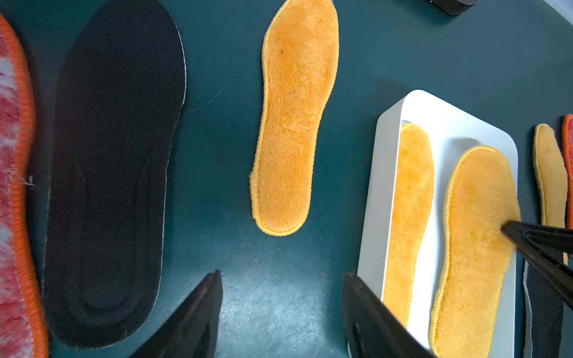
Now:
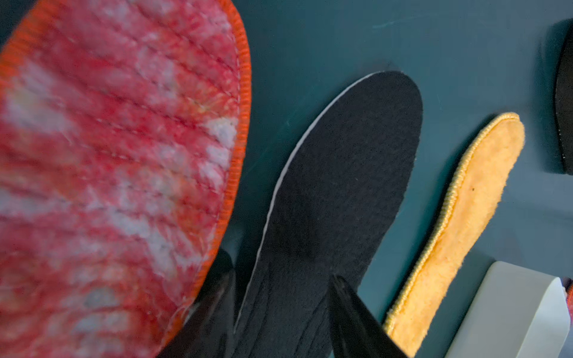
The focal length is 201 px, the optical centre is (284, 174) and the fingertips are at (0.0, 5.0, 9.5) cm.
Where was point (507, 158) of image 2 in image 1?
[320, 19]
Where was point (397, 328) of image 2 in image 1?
[261, 184]
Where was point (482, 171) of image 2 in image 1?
[292, 37]
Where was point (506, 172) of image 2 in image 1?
[330, 30]
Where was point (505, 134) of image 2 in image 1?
[303, 2]
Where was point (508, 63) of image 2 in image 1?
out of view
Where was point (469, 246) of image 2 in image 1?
[320, 102]
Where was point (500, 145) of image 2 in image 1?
[303, 12]
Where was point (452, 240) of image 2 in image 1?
[288, 99]
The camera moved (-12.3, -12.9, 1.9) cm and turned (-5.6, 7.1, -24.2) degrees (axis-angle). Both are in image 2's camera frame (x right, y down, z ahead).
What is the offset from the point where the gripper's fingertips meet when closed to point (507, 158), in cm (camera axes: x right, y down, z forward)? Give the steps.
Match in image 1: (320, 19)
Lens distortion: small
Without the rotation = (320, 19) rotated by (5.6, -7.1, 24.2) degrees = (364, 17)
Disparity in x = 364 − 507 = -143 px
Pixels from centre = 364 − 284 = 80 px
Depth = (focal length × move right − pixels from centre × move ahead) ÷ disparity = (201 × (-12.3) − 80 × 1.9) ÷ (-143) = (-2472.3 − 152) ÷ (-143) = -2624.3 ÷ (-143) = 18.4 cm
Right of the camera = (x − centre x) × depth ÷ focal length = (507 − 284) × 18.4 ÷ 201 = 20.4 cm
Down from the camera = (y − centre y) × depth ÷ focal length = (158 − 174) × 18.4 ÷ 201 = -1.5 cm
Offset = (right, down, depth) − fingertips = (20.4, -1.5, 18.4) − (0.0, 5.0, 9.5) = (20.4, -6.5, 8.9) cm
Between the fingers? no
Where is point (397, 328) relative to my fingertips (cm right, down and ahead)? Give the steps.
Match in image 1: (261, 184)
Lens distortion: small
Without the rotation = (261, 184) rotated by (5.6, -7.1, 24.2) degrees = (238, 149)
Disparity in y = 149 − 328 = -179 px
Pixels from centre = 149 − 174 = -25 px
Depth = (focal length × move down − pixels from centre × move ahead) ÷ disparity = (201 × (-12.9) − (-25) × 1.9) ÷ (-179) = (-2592.9 − (-47.5)) ÷ (-179) = -2545.4 ÷ (-179) = 14.2 cm
Right of the camera ≈ 8.1 cm
Down from the camera ≈ 10.2 cm
Offset = (right, down, depth) − fingertips = (8.1, 10.2, 14.2) − (0.0, 5.0, 9.5) = (8.1, 5.2, 4.7) cm
Between the fingers? no
